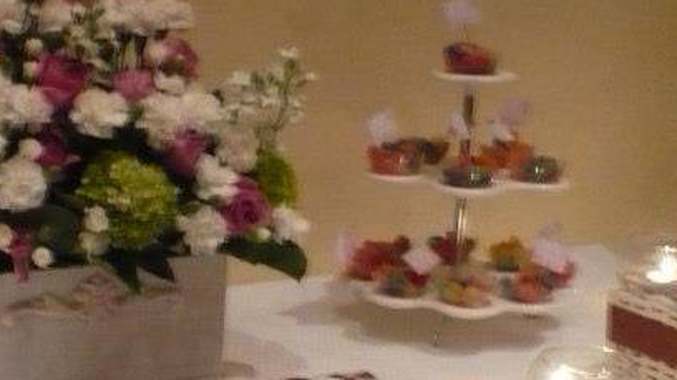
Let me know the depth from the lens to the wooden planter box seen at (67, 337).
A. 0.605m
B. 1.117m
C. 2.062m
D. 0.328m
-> C
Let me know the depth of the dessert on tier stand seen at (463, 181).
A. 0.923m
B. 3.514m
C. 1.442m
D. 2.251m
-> D
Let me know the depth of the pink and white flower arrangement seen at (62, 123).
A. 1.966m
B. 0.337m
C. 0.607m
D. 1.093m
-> A
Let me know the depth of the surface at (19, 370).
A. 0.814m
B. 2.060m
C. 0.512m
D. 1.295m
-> B
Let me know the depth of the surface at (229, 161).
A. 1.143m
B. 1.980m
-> B
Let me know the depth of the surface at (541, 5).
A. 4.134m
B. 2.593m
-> B
